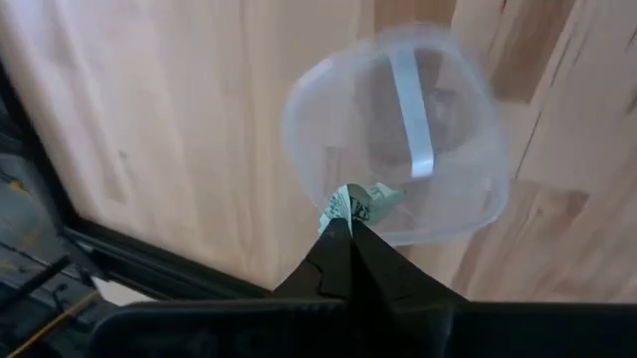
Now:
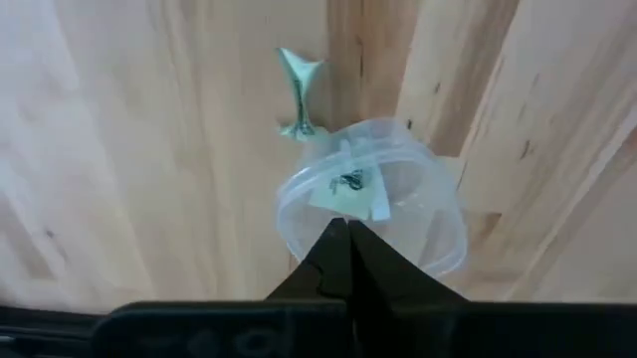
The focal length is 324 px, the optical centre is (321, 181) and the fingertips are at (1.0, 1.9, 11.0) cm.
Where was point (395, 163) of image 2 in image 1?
[446, 97]
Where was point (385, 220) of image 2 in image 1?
[426, 176]
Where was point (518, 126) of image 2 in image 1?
[627, 55]
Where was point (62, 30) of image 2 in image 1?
out of view
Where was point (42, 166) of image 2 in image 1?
[120, 87]
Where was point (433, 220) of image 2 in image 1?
[486, 184]
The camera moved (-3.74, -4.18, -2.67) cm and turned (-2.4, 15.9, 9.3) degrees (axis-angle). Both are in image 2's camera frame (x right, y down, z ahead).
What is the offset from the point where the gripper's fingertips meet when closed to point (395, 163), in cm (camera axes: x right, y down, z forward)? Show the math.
In image 1: (446, 97)
Lens distortion: small
Corrected for the turn = (446, 97) rotated by (2.4, -15.9, -9.3) degrees = (336, 76)
Disparity in y = 76 - 163 = -87 px
Pixels from centre = 76 - 181 = -105 px
Depth = (focal length * move down - pixels from centre * move ahead) / disparity = (324 * (-4.18) - (-105) * (-2.67)) / (-87) = (-1354.32 - 280.35) / (-87) = -1634.67 / (-87) = 18.8 cm
Right of the camera = (x - centre x) * depth / focal length = (395 - 321) * 18.8 / 324 = 4.3 cm
Down from the camera = (y - centre y) * depth / focal length = (163 - 181) * 18.8 / 324 = -1.0 cm
From the fingertips = (right, down, depth) - fingertips = (4.3, -1.0, 18.8) - (1.0, 1.9, 11.0) = (3.3, -2.9, 7.8) cm
Would the fingertips close on that exact spot? no
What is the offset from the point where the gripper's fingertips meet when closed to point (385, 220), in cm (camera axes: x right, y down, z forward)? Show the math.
In image 1: (426, 176)
Lens distortion: small
Corrected for the turn = (426, 176) rotated by (2.4, -15.9, -9.3) degrees = (330, 154)
Disparity in y = 154 - 220 = -66 px
Pixels from centre = 154 - 181 = -27 px
Depth = (focal length * move down - pixels from centre * move ahead) / disparity = (324 * (-4.18) - (-27) * (-2.67)) / (-66) = (-1354.32 - 72.09) / (-66) = -1426.41 / (-66) = 21.6 cm
Right of the camera = (x - centre x) * depth / focal length = (385 - 321) * 21.6 / 324 = 4.3 cm
Down from the camera = (y - centre y) * depth / focal length = (220 - 181) * 21.6 / 324 = 2.6 cm
From the fingertips = (right, down, depth) - fingertips = (4.3, 2.6, 21.6) - (1.0, 1.9, 11.0) = (3.3, 0.7, 10.6) cm
Would the fingertips close on that exact spot? no
